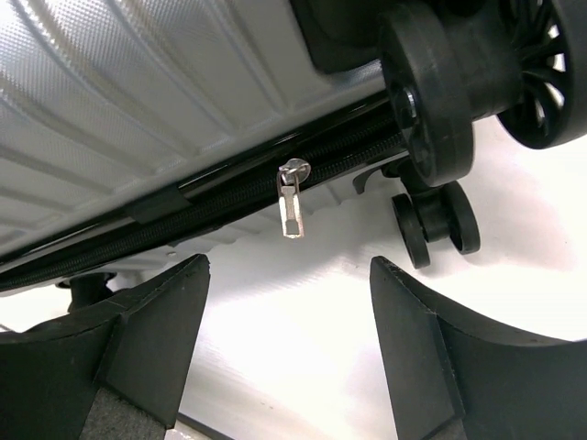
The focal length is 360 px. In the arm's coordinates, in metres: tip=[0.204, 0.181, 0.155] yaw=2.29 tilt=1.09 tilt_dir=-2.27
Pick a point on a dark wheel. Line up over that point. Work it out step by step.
Dark wheel: pixel (547, 29)
Going straight down, the gripper lands at: (344, 275)
Offset right in the picture ≈ 0.086 m
Offset up in the picture ≈ 0.053 m
Picture right, in the arm's axes = (cos(yaw), sin(yaw)) = (cos(2.29), sin(2.29)) = (-0.659, 0.752)
Picture up, in the arm's axes = (-sin(yaw), cos(yaw)) = (-0.752, -0.659)
Move = offset right × picture right + offset up × picture up = 0.086 × (-0.659, 0.752) + 0.053 × (-0.752, -0.659) = (-0.097, 0.030) m
New position = tip + move = (0.204, 0.181) + (-0.097, 0.030) = (0.107, 0.211) m
Length of the move = √((-0.097)² + 0.030²) = 0.102 m
Already lined up (within 0.02 m)? 0.102 ≥ 0.02, so no
